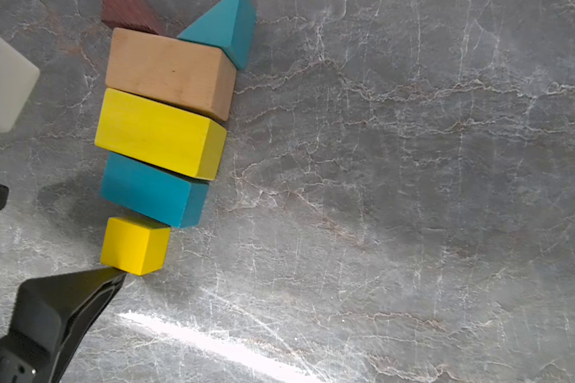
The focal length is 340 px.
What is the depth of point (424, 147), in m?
0.191
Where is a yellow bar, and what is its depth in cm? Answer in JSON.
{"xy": [160, 134], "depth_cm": 18.0}
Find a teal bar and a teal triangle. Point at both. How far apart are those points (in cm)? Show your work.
Teal bar: pixel (153, 189), depth ≈ 18.5 cm
Teal triangle: pixel (225, 26), depth ≈ 17.3 cm
Offset in the image plane ≈ 8.5 cm
Depth offset = 18.5 - 17.3 = 1.2 cm
Straight-line distance = √(offset in the image plane² + depth offset²) = √(8.5² + 1.2²) = 8.6 cm
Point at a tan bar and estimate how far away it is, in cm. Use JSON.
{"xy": [171, 70], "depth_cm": 17.8}
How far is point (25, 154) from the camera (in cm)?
22.5
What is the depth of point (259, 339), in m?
0.210
